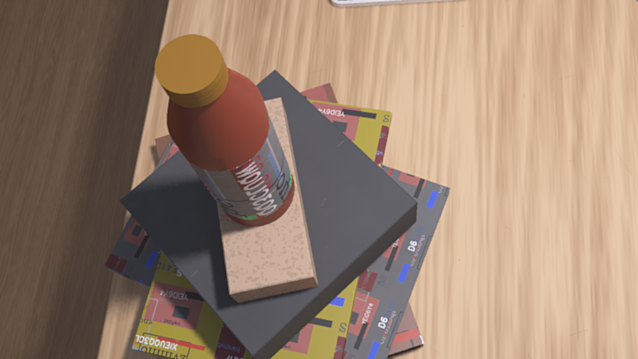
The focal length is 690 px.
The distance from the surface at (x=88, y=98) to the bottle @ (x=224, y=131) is 1170 mm.
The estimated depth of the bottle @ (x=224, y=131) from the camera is 327 mm.
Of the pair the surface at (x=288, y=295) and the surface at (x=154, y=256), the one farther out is the surface at (x=154, y=256).
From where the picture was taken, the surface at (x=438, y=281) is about 520 mm away.
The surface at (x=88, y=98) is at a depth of 1408 mm.
